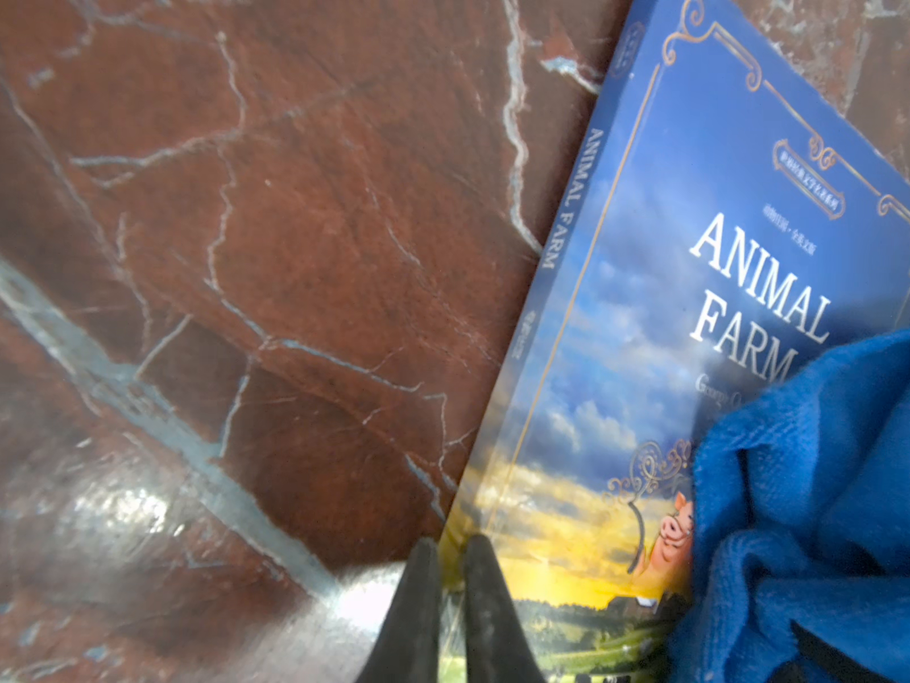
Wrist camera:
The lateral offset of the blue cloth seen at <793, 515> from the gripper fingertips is 3.9 inches right.
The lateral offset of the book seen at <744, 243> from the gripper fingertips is 3.5 inches right.
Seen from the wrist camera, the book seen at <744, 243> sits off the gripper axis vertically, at 2.4 inches up.
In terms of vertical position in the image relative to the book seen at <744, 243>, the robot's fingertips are further down.
